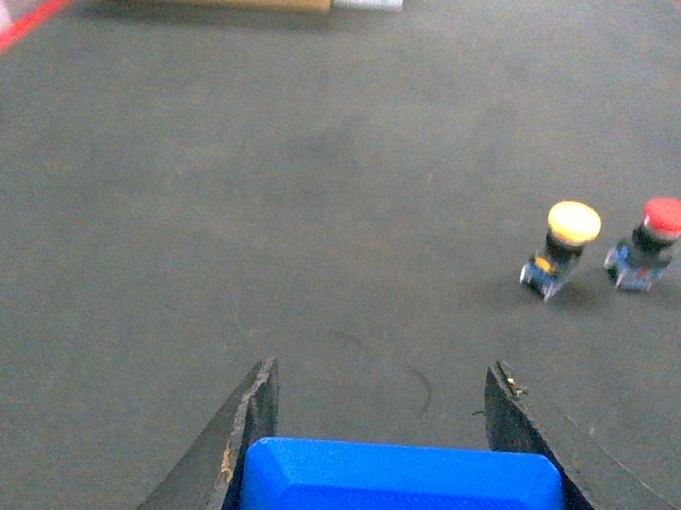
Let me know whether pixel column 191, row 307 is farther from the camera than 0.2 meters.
yes
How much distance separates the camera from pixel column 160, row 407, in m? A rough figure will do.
It's about 0.34 meters away.
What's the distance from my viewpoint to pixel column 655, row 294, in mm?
Looks like 433 millimeters.
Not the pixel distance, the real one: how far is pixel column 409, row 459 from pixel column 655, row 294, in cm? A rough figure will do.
Roughly 46 centimeters.
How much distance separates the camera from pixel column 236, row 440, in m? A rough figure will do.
That's 0.07 meters.
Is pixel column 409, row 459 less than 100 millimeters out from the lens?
yes
